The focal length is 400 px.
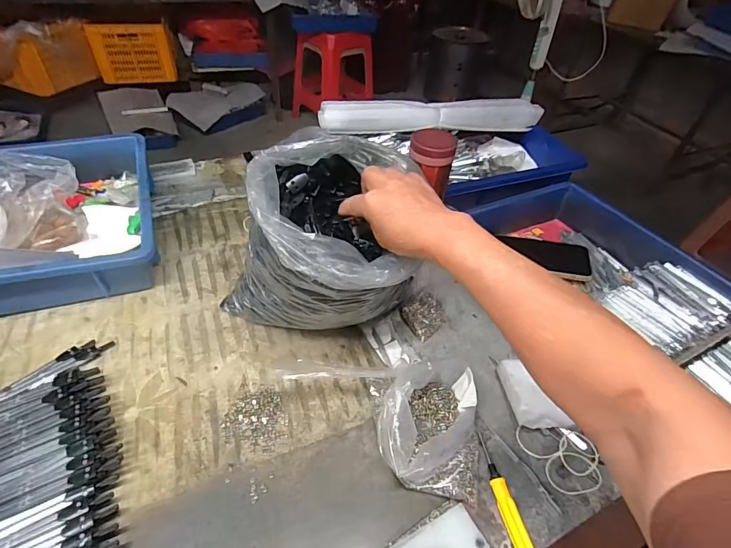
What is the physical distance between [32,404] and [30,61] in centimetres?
182.7

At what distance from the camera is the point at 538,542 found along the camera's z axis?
36.3 centimetres

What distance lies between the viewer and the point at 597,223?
0.659 m

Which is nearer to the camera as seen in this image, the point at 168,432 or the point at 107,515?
the point at 107,515

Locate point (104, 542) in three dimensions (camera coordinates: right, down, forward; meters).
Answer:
(-0.216, 0.223, 0.327)

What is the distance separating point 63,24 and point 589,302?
2121mm

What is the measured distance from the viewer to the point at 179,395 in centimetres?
44.4

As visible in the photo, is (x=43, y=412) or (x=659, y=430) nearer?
(x=659, y=430)

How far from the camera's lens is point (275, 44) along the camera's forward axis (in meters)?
1.938

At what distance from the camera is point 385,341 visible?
0.515 meters

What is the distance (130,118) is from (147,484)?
1.821 metres

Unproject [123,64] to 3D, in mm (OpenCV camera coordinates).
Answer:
(-1071, -922, 1798)

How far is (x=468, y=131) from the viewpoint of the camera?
80.0 cm

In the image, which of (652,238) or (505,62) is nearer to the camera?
(652,238)

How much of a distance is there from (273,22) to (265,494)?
2.007m

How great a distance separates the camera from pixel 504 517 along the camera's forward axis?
370 mm

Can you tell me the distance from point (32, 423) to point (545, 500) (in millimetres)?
501

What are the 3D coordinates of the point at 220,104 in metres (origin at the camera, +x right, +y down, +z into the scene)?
(-0.712, -0.830, 1.991)

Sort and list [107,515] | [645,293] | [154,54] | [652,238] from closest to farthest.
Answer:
[107,515], [645,293], [652,238], [154,54]

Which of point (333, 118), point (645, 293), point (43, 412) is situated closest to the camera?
point (43, 412)

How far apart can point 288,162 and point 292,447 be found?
0.948 ft

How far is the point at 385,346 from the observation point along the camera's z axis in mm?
511

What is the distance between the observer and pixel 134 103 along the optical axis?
6.398ft
